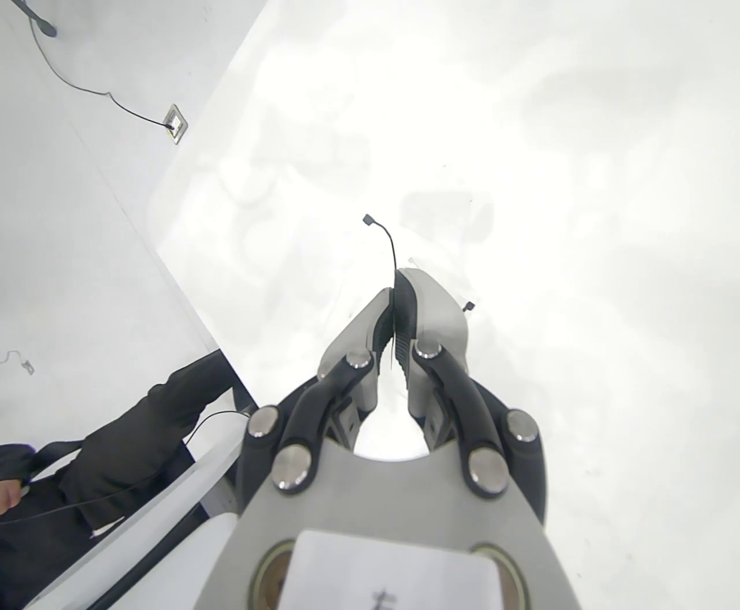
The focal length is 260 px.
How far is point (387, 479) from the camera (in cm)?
5.7
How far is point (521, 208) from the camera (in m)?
0.184
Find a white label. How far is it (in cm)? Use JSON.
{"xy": [393, 568], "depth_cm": 4.4}
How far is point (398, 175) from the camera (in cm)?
20.9
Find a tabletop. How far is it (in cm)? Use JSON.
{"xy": [520, 173], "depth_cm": 18.1}
